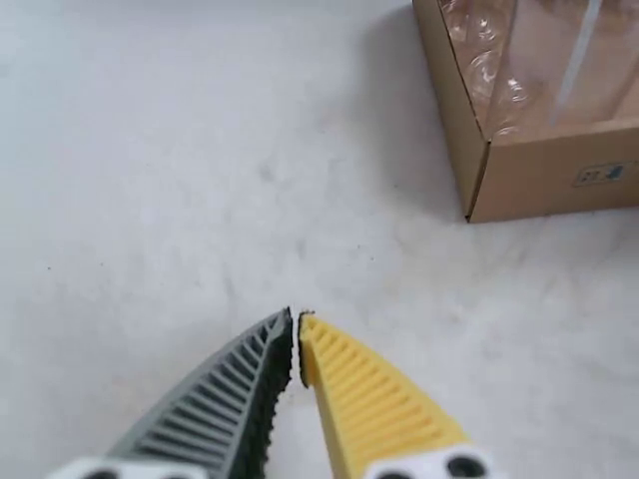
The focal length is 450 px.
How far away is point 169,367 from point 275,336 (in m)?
0.089

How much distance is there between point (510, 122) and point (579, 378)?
120 millimetres

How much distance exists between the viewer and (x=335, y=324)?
183mm

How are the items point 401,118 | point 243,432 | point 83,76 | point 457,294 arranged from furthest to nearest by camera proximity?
point 83,76, point 401,118, point 457,294, point 243,432

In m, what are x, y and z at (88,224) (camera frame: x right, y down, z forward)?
(-0.116, -0.008, 0.226)

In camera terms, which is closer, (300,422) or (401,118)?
(300,422)

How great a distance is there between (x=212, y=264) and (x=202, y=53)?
14.9 cm

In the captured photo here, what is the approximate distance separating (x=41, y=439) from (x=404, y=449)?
0.162 meters

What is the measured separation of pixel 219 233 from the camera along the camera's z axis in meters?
0.213

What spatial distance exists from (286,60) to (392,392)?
0.726 ft

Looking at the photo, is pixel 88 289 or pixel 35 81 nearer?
pixel 88 289

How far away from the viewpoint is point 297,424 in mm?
167

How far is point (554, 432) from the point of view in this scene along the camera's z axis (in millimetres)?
155

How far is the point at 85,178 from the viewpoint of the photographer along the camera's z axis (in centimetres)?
24.1

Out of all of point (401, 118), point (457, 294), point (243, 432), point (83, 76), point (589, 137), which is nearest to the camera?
point (243, 432)

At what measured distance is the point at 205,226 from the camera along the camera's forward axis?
0.709 ft

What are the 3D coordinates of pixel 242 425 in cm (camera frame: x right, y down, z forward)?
(-1.5, 3.6, 8.6)

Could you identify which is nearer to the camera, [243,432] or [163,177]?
[243,432]

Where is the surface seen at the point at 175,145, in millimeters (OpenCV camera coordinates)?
(-79, -51, 244)

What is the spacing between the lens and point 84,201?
23.3 cm

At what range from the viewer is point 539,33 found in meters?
0.244

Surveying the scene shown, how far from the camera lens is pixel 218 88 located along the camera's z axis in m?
0.262

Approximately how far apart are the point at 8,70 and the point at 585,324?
1.188 ft
